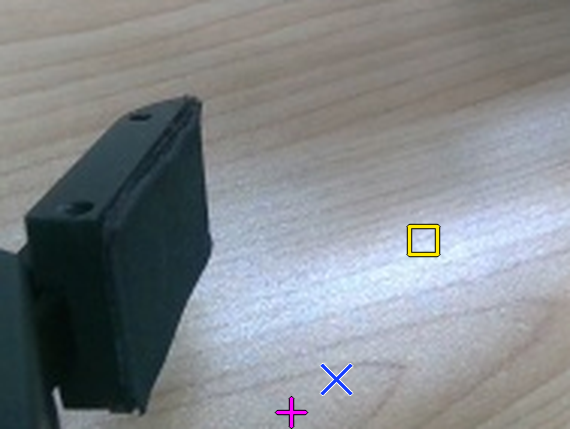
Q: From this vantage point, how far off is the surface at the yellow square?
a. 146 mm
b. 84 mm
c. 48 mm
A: a. 146 mm
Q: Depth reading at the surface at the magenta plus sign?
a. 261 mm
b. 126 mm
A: b. 126 mm
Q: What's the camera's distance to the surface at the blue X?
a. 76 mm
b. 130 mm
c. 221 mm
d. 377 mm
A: b. 130 mm
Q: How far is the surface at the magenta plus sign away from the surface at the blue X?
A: 11 mm
